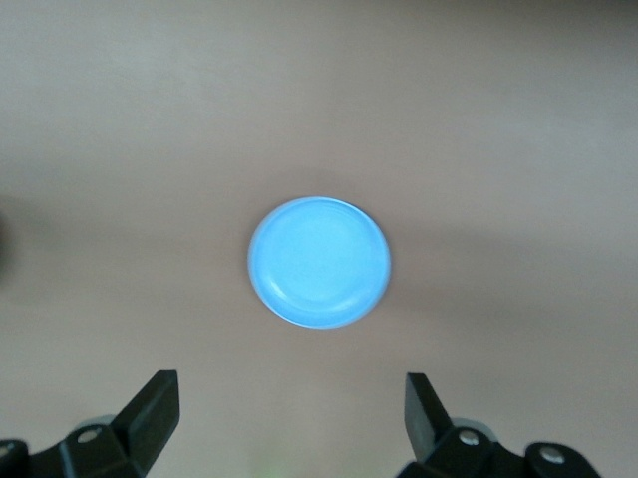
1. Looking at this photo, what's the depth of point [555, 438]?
0.638m
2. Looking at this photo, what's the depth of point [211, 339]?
0.620m
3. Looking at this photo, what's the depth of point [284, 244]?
0.568m
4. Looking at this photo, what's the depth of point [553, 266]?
0.570m
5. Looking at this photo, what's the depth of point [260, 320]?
0.608m
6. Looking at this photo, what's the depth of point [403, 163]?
0.542m
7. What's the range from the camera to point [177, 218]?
0.574m
